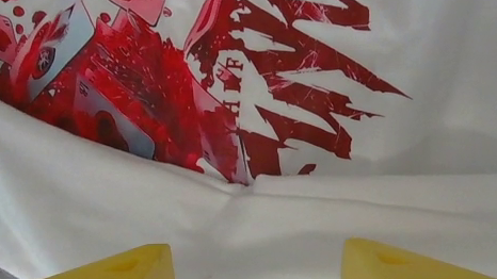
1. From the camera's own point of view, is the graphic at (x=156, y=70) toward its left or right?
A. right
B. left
B. left
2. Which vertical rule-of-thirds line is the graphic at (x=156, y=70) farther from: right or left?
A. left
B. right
B. right
